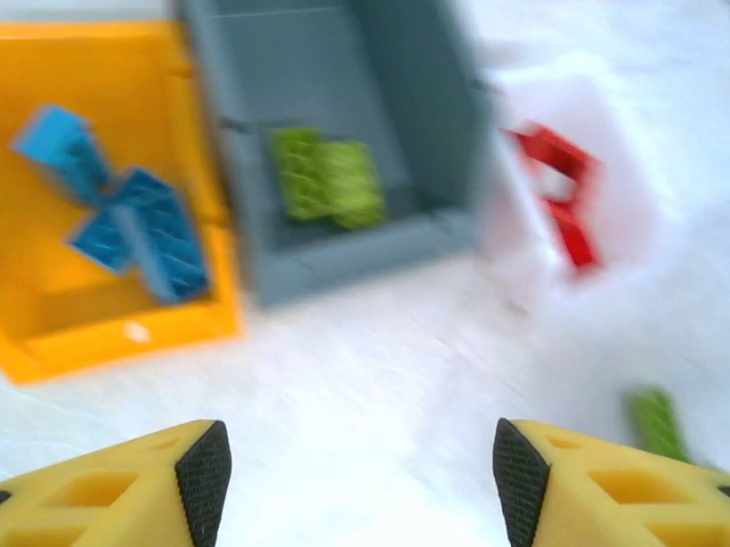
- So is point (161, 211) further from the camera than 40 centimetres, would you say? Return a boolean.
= False
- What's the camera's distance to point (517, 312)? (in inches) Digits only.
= 13.9
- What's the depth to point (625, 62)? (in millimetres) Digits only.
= 461
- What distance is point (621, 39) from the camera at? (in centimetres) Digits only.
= 46.8
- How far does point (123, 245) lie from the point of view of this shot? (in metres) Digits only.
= 0.264
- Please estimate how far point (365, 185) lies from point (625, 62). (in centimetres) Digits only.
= 34.5
